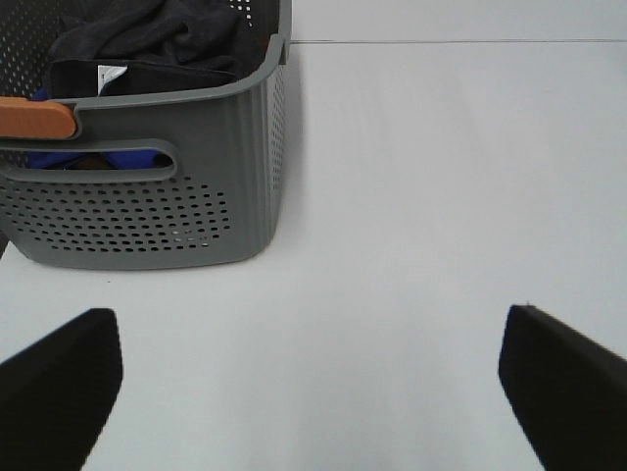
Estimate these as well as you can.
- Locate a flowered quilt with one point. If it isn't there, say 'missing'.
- missing
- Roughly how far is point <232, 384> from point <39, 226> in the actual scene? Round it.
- 20 centimeters
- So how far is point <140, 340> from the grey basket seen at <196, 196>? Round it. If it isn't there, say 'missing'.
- 13 centimeters
